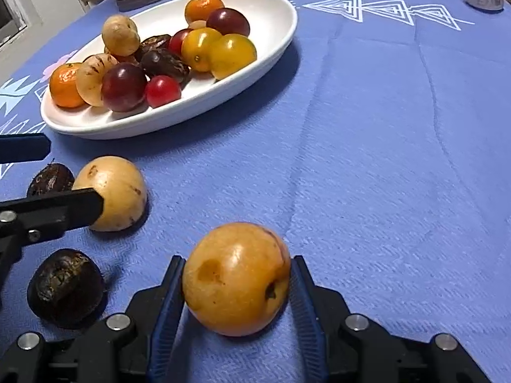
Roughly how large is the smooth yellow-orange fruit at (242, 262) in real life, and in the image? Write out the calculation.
True size ≈ 4.2 cm
Endpoints: (215, 332), (258, 225)
Apparent size = √((258 − 215)² + (332 − 225)²) = 115 px
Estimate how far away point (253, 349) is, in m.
0.12
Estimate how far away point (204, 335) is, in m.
0.12
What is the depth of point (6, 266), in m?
0.08
